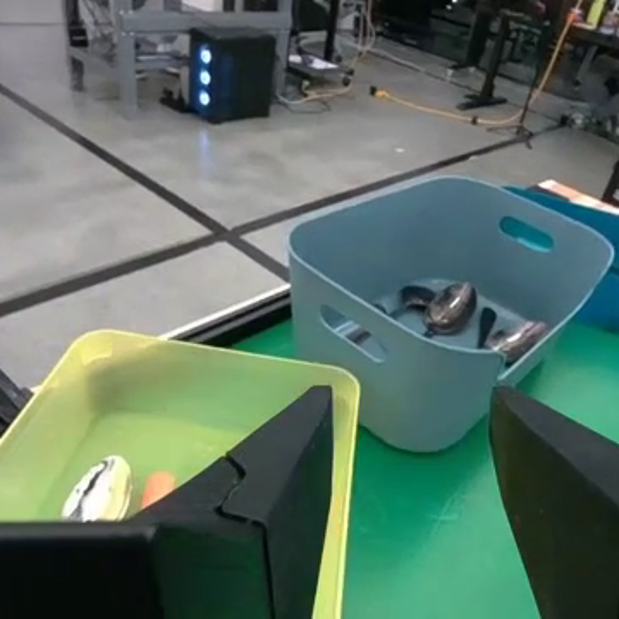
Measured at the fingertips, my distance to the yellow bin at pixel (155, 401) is 0.322 m.
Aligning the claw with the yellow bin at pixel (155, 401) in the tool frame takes 0.155 m left and 0.134 m down.
